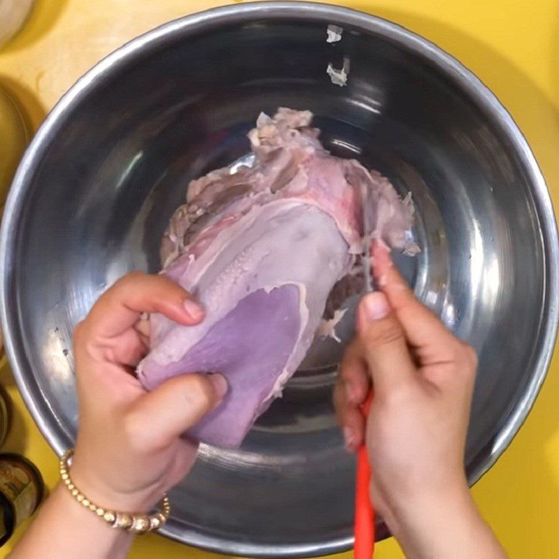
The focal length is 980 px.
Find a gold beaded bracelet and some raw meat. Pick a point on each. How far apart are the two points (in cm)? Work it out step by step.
Gold beaded bracelet: at (114, 516), depth ≈ 57.3 cm
Raw meat: at (263, 265), depth ≈ 61.1 cm
Offset in the image plane ≈ 17.2 cm
Depth offset = 61.1 - 57.3 = 3.8 cm
Distance = √(offset in the image plane² + depth offset²) = √(17.2² + 3.8²) = 17.6 cm
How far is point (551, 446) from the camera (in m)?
0.74
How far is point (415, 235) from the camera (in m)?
0.75
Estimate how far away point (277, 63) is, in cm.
68.0
